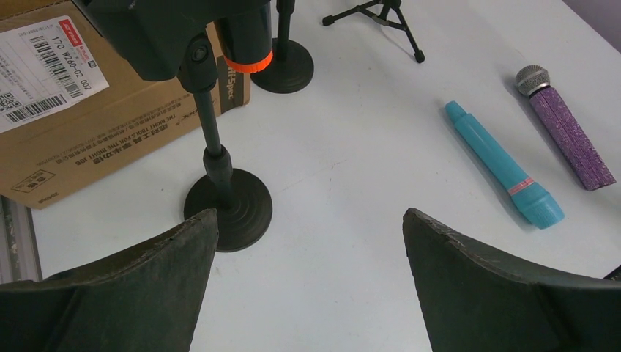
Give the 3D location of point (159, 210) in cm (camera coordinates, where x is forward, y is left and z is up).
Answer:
(39.3, 19.2, -4.2)

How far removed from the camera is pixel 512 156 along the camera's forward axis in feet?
1.691

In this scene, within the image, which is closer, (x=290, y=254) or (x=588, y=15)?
(x=290, y=254)

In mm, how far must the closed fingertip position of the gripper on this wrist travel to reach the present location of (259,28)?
110

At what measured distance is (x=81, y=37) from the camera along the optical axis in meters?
0.247

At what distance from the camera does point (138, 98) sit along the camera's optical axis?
0.327 meters

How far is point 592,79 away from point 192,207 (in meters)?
0.790

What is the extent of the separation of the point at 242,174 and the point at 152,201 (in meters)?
0.116

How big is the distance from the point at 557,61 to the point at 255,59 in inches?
28.31

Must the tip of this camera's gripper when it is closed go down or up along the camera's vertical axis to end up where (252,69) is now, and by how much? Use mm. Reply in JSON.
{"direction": "up", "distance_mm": 88}

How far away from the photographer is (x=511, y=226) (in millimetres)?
458

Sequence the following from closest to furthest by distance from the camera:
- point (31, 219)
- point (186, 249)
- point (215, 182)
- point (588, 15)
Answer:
point (186, 249), point (215, 182), point (31, 219), point (588, 15)

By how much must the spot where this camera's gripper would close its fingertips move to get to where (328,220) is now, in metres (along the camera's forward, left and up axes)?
(0.272, -0.023, -0.040)

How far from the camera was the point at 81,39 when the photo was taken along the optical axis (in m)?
0.248

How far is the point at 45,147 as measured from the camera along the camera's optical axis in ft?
0.977

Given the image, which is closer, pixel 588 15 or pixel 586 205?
pixel 586 205

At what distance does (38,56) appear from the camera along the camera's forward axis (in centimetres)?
23.7

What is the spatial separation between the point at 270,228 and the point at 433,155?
0.910ft

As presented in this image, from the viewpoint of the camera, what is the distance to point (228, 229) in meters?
0.381

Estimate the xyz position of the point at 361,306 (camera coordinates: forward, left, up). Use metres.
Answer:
(0.380, -0.059, -0.157)

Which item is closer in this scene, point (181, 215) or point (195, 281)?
point (195, 281)

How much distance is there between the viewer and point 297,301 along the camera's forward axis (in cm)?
37.2

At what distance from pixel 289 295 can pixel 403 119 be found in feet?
1.066

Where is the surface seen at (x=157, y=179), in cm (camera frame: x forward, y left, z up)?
(41.1, 20.4, -0.4)

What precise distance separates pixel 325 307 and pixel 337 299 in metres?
0.017

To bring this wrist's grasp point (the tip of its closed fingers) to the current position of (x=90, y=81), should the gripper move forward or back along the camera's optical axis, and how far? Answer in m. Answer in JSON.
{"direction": "forward", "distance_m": 0.128}

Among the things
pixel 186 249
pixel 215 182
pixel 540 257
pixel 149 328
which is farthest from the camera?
pixel 540 257
